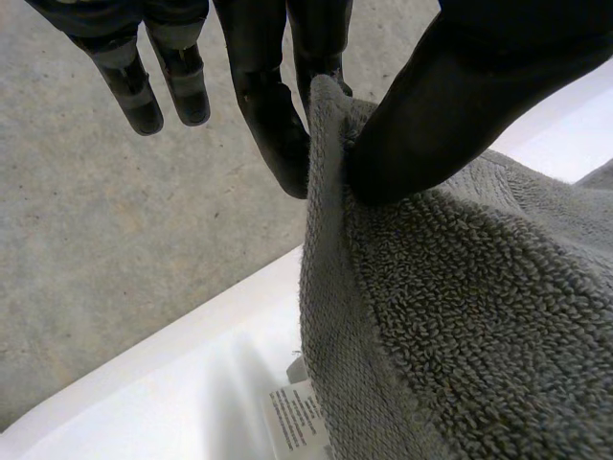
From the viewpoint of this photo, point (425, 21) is 24.7 inches away.
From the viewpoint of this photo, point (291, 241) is 22.5 inches away.
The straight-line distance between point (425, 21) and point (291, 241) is 17.1 inches.
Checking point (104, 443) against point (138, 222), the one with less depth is point (104, 443).
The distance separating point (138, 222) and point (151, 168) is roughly 2.9 inches.
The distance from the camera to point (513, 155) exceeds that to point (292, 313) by 4.9 inches.
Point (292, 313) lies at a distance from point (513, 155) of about 13.4 inches.
